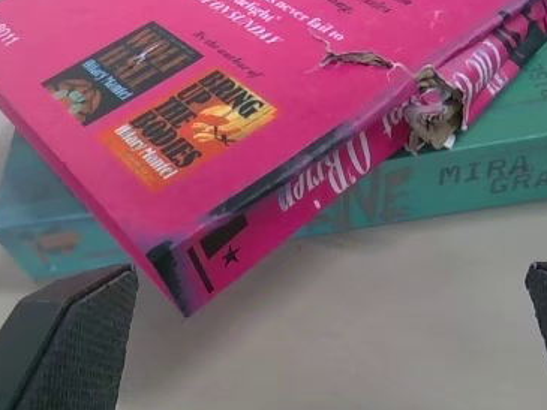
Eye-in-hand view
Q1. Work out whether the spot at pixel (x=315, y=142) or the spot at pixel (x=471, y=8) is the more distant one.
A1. spot at pixel (x=471, y=8)

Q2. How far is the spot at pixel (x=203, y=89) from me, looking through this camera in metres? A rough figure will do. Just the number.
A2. 0.17

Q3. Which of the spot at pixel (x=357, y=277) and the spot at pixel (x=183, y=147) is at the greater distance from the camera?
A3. spot at pixel (x=357, y=277)

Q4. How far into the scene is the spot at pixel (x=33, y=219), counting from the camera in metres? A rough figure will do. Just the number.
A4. 0.18

